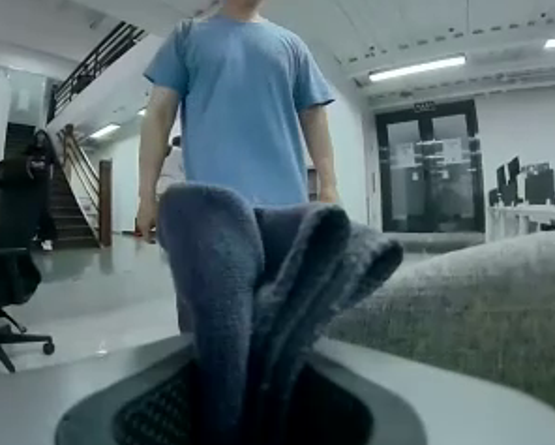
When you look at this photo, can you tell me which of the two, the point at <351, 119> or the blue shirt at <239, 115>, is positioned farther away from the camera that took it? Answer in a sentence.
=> Given the point at <351, 119> and the blue shirt at <239, 115>, the farther one from the lens is the point at <351, 119>.
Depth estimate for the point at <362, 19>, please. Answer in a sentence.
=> The point at <362, 19> sits 268.7cm from the camera.
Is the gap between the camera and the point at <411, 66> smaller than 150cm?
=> no
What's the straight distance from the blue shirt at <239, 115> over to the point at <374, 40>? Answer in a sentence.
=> The estimated distance from the point at <374, 40> to the blue shirt at <239, 115> is 340.5cm.
